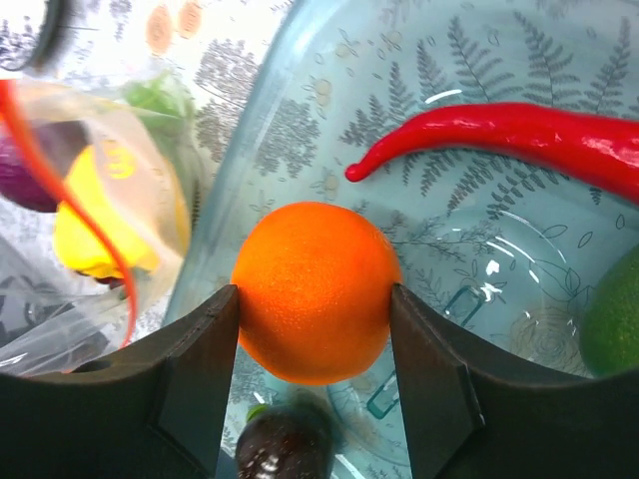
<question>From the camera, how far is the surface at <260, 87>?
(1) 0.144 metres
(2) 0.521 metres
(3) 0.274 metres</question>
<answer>3</answer>
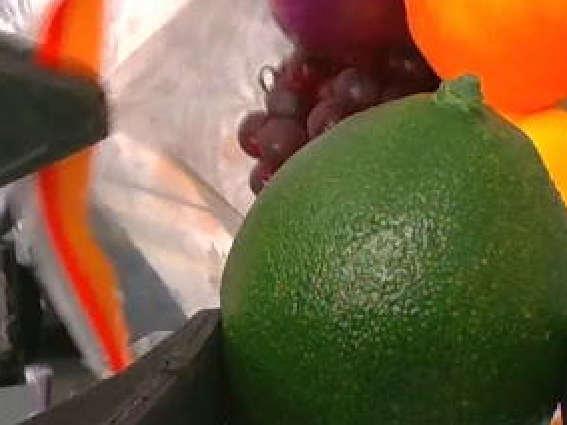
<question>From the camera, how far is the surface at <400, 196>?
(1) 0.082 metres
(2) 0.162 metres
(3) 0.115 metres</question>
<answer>3</answer>
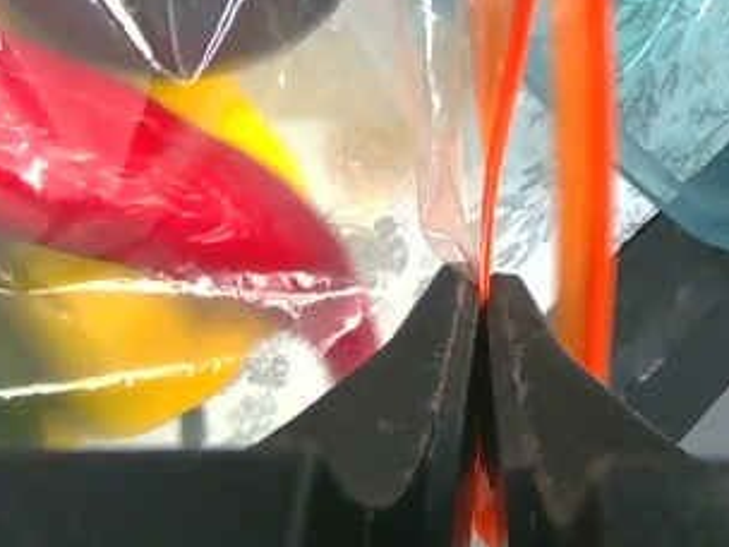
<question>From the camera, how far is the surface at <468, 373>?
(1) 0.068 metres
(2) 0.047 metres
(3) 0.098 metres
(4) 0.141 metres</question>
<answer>3</answer>
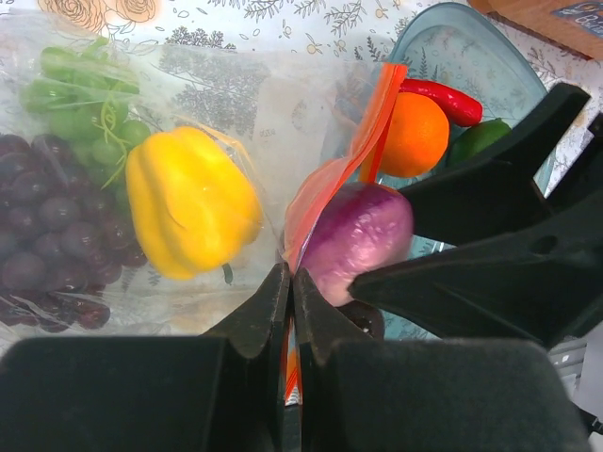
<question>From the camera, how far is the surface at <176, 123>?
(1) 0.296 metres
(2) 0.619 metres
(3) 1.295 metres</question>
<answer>1</answer>
